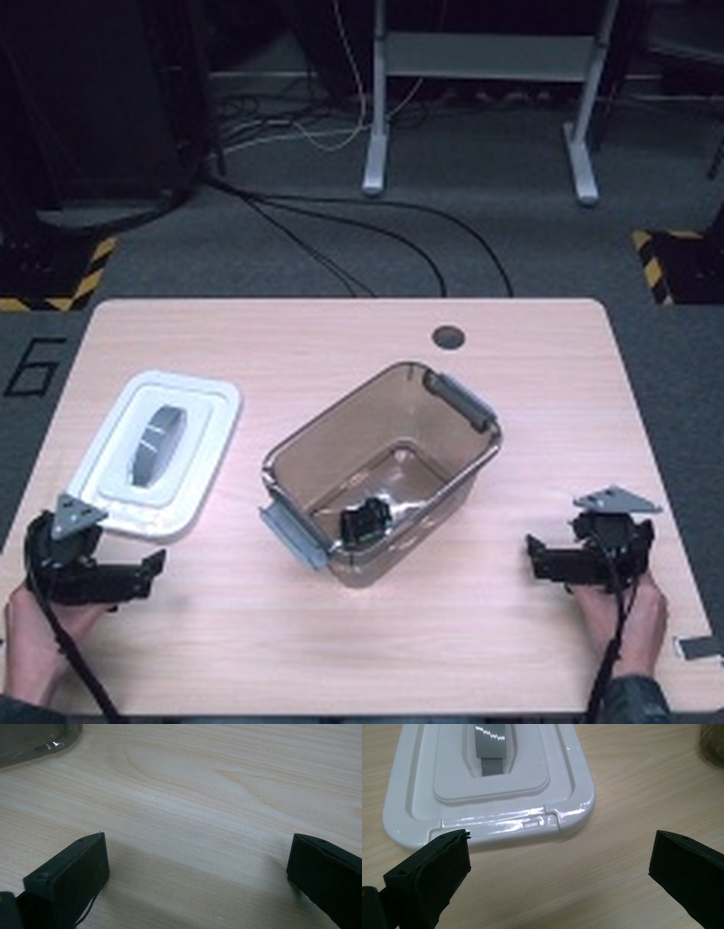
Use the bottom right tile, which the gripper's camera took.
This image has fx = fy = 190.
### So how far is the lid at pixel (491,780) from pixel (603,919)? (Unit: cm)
13.2 cm.

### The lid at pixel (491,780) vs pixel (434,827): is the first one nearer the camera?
Nope.

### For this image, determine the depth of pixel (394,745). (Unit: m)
0.189 m.

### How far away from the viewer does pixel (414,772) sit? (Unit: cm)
16.1 cm.

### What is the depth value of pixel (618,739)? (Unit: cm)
19.5 cm.

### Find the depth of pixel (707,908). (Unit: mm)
61 mm.

